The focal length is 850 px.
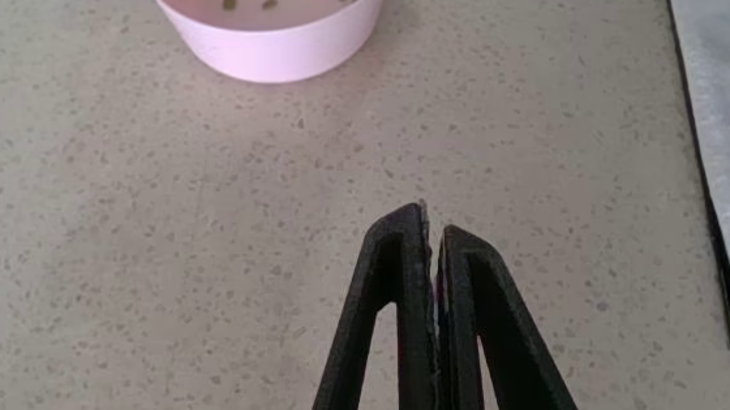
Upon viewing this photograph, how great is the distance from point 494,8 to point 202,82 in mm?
156

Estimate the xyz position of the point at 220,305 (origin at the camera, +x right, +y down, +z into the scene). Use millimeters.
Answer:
(-60, 42, 351)

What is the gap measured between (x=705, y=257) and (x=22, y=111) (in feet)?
1.057

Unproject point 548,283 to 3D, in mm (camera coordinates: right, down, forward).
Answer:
(76, 33, 355)

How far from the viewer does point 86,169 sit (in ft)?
1.289

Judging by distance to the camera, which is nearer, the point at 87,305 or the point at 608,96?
the point at 87,305

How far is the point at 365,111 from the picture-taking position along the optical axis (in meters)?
0.412

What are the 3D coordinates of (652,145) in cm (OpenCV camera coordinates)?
(13.2, -2.7, 39.9)

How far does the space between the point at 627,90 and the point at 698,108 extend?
3.4 cm

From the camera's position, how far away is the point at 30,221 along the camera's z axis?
377 millimetres

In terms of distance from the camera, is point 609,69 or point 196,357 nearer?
point 196,357

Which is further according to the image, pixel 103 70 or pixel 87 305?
pixel 103 70

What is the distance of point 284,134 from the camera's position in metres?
0.403

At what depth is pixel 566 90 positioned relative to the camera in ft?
1.376

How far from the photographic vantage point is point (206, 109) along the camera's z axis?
414 mm

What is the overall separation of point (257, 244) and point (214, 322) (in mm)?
41

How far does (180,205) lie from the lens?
0.380 metres

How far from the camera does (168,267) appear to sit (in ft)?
1.185

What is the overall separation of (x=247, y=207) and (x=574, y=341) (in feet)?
0.498

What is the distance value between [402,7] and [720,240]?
0.197m

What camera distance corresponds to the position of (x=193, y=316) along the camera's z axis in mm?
348
